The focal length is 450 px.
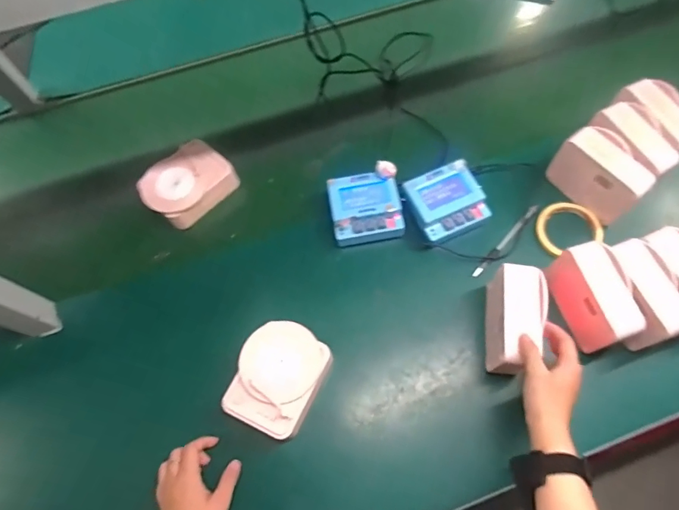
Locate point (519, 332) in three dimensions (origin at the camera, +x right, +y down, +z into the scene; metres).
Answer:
(0.213, 0.091, 0.519)

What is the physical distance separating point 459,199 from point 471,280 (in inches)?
4.73

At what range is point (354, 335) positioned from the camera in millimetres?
660

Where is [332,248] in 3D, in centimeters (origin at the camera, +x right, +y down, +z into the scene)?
(-0.9, -1.0, 69.3)

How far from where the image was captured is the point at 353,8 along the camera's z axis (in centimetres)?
99.1

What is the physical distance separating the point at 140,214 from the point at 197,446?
1.387 feet

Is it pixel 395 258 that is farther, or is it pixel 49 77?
pixel 49 77

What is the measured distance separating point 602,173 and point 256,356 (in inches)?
21.14

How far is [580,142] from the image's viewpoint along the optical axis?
0.61m

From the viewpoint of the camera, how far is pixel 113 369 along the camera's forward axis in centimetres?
76.4

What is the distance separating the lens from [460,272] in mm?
656

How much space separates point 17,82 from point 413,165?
697mm

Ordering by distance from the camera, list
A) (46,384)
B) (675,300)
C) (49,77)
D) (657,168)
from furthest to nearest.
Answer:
1. (49,77)
2. (46,384)
3. (657,168)
4. (675,300)

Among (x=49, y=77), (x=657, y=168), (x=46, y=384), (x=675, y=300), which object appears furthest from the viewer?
(x=49, y=77)

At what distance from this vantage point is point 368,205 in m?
0.67

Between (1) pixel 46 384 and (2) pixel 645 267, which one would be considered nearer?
(2) pixel 645 267

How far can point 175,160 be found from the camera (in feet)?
2.40

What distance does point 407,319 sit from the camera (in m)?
0.66

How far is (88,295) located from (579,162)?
30.66 inches

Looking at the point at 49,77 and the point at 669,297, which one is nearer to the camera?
the point at 669,297

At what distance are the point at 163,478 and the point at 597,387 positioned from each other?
1.898 feet

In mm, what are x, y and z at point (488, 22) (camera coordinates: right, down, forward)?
(325, -503, 955)

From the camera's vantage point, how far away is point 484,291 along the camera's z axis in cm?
63.8
